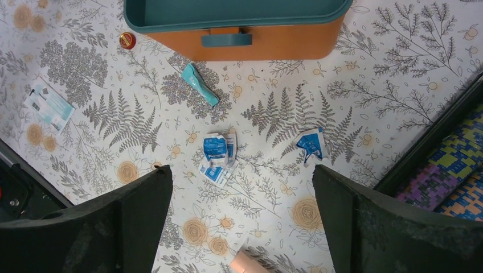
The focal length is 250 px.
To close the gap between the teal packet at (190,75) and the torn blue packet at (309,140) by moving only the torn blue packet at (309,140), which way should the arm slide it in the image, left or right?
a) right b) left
b
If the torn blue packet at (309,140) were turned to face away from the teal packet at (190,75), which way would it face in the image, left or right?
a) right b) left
a
